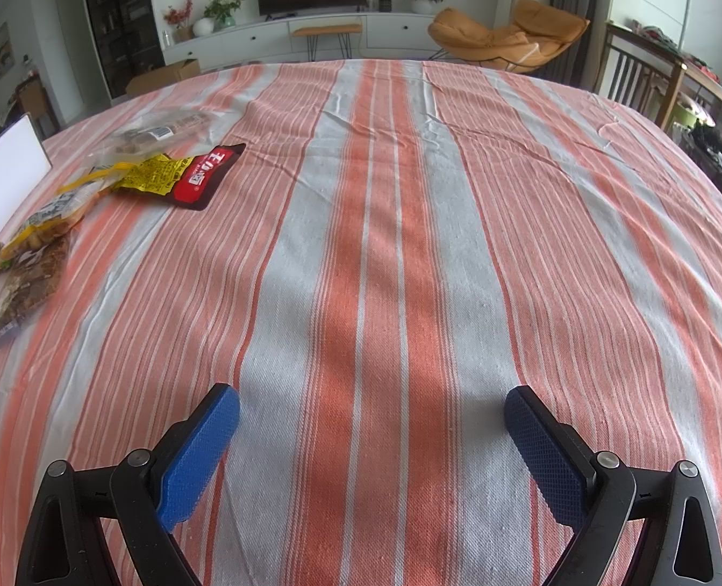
I wonder if the point at (x=213, y=453) is further away from the camera than the point at (x=271, y=345). -> No
Need depth of the point at (x=102, y=171) from the camera. Measure in cm. -> The camera is 19.2 cm from the point at (x=102, y=171).
What's the depth to the point at (x=386, y=321)? Measure in cm. -> It's about 13.3 cm away.
Distance from camera: which is greater, the point at (x=192, y=201) or the point at (x=404, y=471)? -> The point at (x=192, y=201) is further away.
The point at (x=399, y=212) is how far from the camera? Measure in cm. -> It's 17.3 cm away.
Determine the distance from the point at (x=399, y=212) to the point at (x=102, y=171). Measure in cm. -> They're about 23.5 cm apart.
